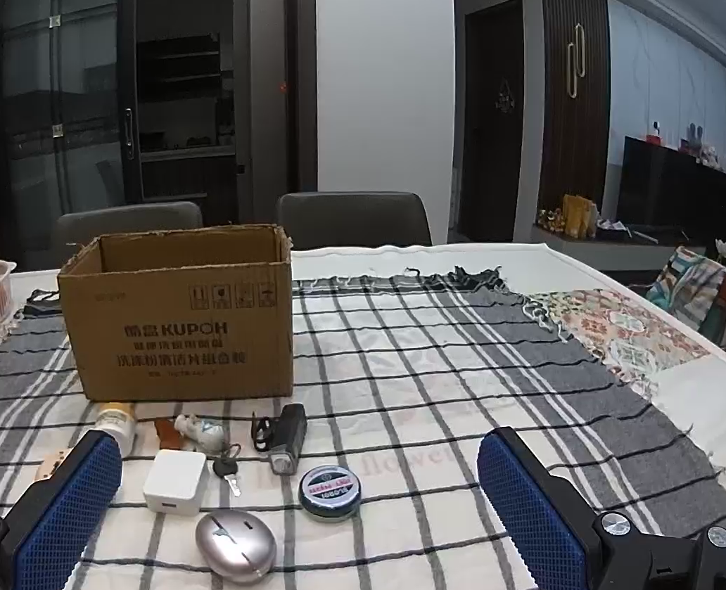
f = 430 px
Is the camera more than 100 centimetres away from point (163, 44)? yes
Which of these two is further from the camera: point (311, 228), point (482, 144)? point (482, 144)
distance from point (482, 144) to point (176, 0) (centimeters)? 293.6 centimetres
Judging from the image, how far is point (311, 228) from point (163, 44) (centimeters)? 319.8 centimetres
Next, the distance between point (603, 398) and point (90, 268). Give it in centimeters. 62.3 centimetres
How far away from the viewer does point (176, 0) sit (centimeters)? 281.5 centimetres
